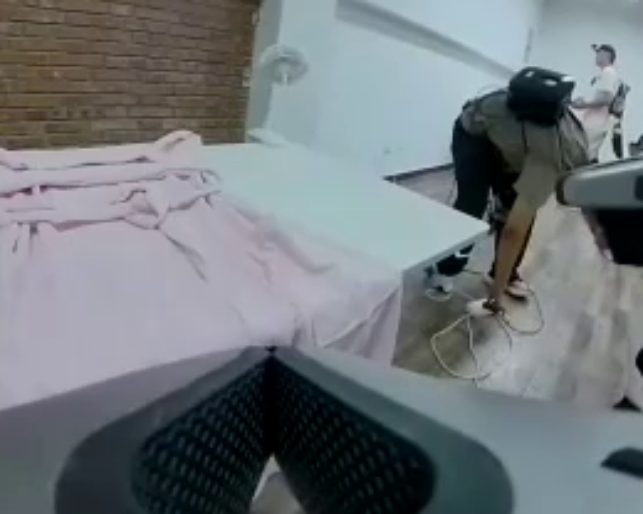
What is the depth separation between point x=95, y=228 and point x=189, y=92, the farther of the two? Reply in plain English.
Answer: I'd say 1.3 m.
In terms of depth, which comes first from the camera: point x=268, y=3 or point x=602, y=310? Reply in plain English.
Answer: point x=268, y=3
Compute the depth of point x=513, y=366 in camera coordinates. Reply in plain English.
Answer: Approximately 1.5 m.
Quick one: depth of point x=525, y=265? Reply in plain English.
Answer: Around 2.4 m.
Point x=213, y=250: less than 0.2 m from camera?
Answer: No
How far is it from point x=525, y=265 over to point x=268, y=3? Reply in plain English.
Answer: My estimate is 2.3 m.
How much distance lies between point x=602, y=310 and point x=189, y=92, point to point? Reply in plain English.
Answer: ~2.6 m
